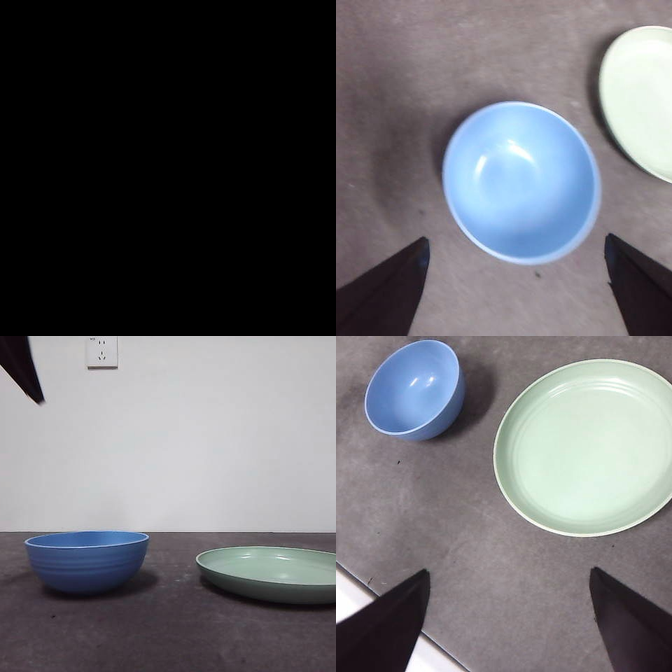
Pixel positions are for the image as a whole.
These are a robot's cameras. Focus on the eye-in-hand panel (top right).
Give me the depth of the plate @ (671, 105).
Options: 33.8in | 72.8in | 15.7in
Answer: 15.7in
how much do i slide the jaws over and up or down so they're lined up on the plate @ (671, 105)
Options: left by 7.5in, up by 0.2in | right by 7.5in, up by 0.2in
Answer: right by 7.5in, up by 0.2in
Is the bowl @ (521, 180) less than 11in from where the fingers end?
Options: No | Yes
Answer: Yes
